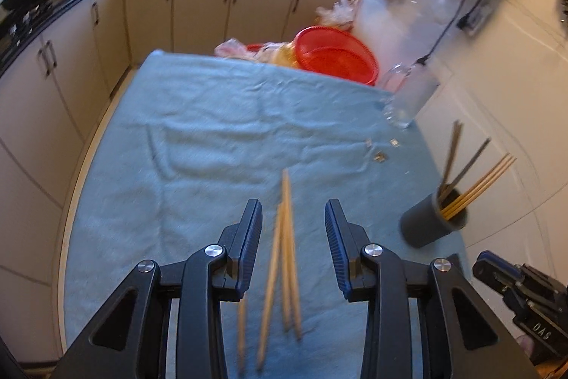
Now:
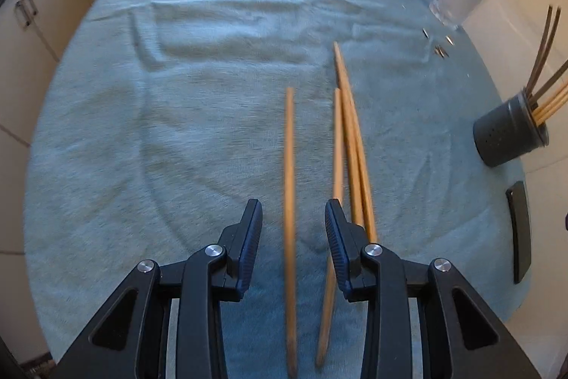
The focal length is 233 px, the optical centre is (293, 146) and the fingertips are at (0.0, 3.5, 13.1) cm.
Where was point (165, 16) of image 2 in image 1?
[172, 138]
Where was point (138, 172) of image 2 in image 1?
[158, 244]
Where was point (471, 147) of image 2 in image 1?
[394, 235]
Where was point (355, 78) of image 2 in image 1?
[296, 194]
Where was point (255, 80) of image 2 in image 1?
[229, 196]
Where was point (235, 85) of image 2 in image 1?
[217, 199]
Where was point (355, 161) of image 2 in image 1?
[286, 252]
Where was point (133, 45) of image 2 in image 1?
[151, 158]
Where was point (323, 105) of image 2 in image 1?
[271, 214]
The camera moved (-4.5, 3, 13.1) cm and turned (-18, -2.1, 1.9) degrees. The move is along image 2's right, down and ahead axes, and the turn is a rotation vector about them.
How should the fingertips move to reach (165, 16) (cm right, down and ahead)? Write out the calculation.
In image 1: (172, 138)
Lens distortion: too large to triangulate
Estimated depth ~ 19.8 cm
Right of the camera ~ -14.1 cm
Down from the camera ~ -14.3 cm
From the fingertips = (right, down, depth) - fingertips = (-14.1, -14.3, 19.8) - (0.0, 3.5, 13.1) = (-14.1, -17.8, 6.7) cm
Would closing now pinch that exact spot? no
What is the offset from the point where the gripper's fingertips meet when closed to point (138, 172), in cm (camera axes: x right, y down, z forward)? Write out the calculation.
In image 1: (158, 244)
Lens distortion: too large to triangulate
Estimated depth ~ 14.3 cm
Right of the camera ~ -11.5 cm
Down from the camera ~ 1.9 cm
From the fingertips = (right, down, depth) - fingertips = (-11.5, 1.9, 14.3) - (0.0, 3.5, 13.1) = (-11.5, -1.6, 1.2) cm
Would closing now pinch that exact spot? no
